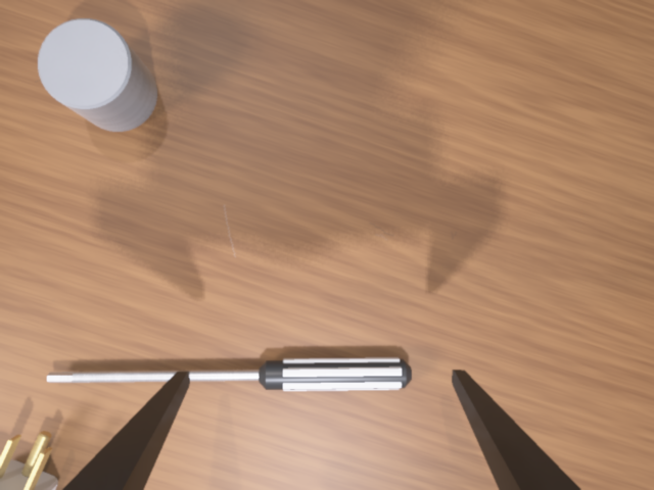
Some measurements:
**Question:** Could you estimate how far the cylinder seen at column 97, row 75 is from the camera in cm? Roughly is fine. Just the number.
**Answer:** 18

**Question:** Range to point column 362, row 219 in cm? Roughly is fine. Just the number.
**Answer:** 22

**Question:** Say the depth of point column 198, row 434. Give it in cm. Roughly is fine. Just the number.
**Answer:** 21

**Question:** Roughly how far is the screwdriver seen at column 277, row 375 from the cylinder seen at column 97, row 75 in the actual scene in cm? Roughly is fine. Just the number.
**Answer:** 13

